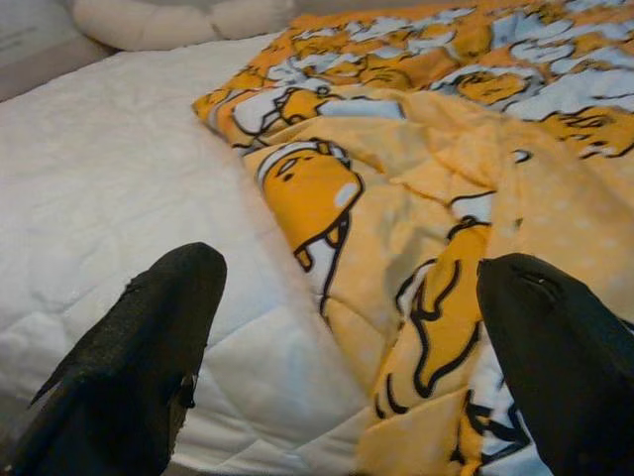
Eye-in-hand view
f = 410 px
Tell me the distance between the camera and the spot at 184,78. Use centimeters. Just the number.

98.3

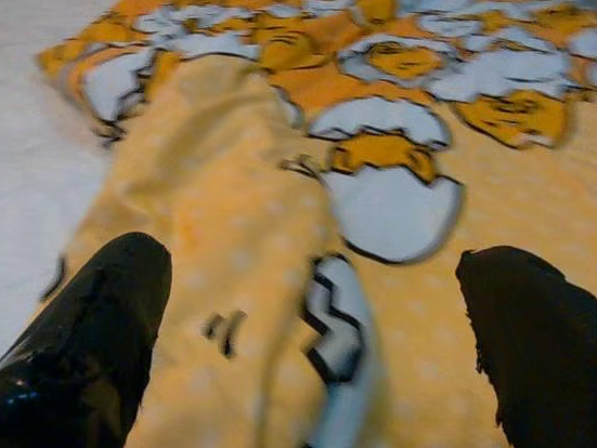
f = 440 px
Tell me the distance between the camera and the spot at 44,10. Use centimeters. Just the number.

85.1

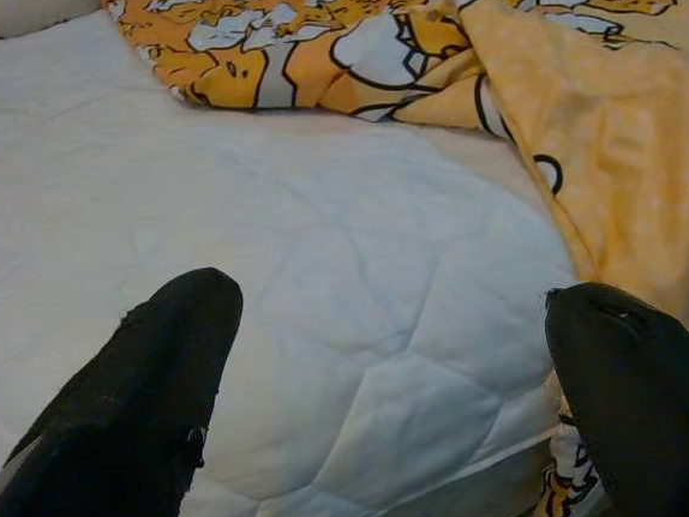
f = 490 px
Tell me the distance between the camera and the spot at 23,378. Use centimeters. Just the number.

34.7

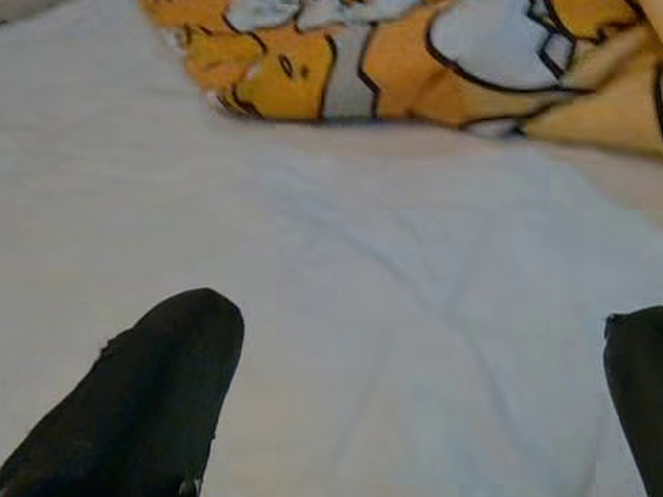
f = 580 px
Tell me the distance between the camera and the spot at 660,154. Use centimeters. Just the number.

36.2

